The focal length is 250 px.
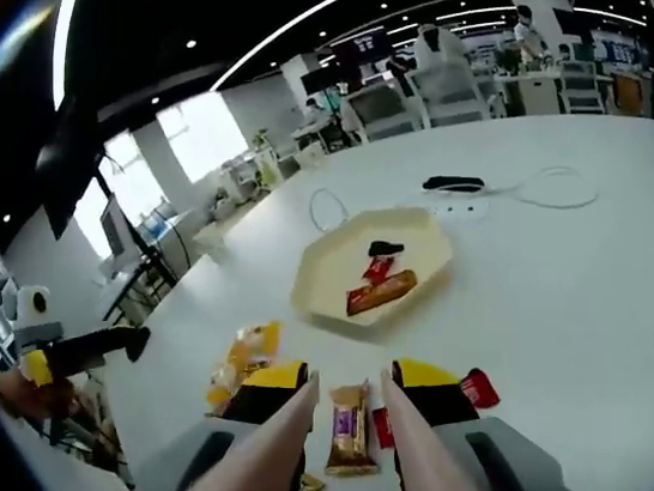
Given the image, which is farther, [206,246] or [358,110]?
[358,110]

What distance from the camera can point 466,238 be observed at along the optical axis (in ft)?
0.949

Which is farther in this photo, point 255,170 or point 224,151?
point 224,151

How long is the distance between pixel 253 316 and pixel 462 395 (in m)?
0.335

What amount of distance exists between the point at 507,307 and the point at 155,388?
0.516m

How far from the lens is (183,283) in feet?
2.019

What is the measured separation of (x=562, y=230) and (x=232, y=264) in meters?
0.616

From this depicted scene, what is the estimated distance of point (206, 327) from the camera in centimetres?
39.0

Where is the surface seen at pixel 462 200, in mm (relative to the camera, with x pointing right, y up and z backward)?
(213, 71, -354)

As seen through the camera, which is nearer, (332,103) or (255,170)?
(332,103)

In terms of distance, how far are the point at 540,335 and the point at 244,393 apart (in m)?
0.223

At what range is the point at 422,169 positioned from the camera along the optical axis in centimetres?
52.1

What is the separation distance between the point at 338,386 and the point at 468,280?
0.172 meters

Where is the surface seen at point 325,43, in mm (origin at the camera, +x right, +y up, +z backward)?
(-173, 4899, -4729)

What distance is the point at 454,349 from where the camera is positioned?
18.8cm

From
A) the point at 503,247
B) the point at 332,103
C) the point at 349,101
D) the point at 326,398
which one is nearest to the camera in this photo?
the point at 326,398

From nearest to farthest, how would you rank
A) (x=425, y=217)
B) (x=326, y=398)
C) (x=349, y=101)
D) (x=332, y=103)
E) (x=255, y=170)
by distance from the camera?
(x=326, y=398) → (x=425, y=217) → (x=349, y=101) → (x=332, y=103) → (x=255, y=170)

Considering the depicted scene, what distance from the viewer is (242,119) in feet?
16.455

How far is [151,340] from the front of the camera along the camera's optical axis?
1.460 ft

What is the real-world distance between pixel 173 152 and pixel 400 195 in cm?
504.3

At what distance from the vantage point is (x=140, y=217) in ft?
11.748

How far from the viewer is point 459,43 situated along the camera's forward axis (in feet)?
4.211

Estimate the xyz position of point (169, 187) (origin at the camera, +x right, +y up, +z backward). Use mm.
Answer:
(-2981, 1070, -4015)
